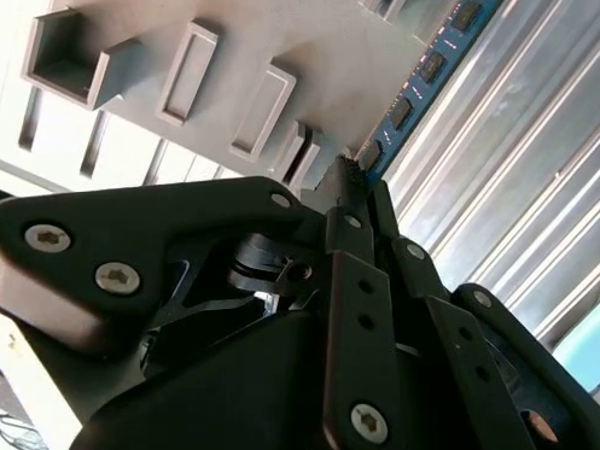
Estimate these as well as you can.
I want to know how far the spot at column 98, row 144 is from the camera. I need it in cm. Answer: It's roughly 31.1cm from the lens.
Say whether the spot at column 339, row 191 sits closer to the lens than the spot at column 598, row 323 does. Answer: Yep.
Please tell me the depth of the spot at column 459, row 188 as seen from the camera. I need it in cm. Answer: About 31.6cm.
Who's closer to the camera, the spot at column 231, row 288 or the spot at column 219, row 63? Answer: The spot at column 231, row 288 is nearer.
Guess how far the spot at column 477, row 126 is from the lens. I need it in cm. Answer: The depth is 29.4cm.
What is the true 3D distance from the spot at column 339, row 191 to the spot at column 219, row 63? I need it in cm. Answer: About 16.2cm, straight-line.
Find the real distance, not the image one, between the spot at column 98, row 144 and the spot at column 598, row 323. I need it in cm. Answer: Straight line: 36.2cm.
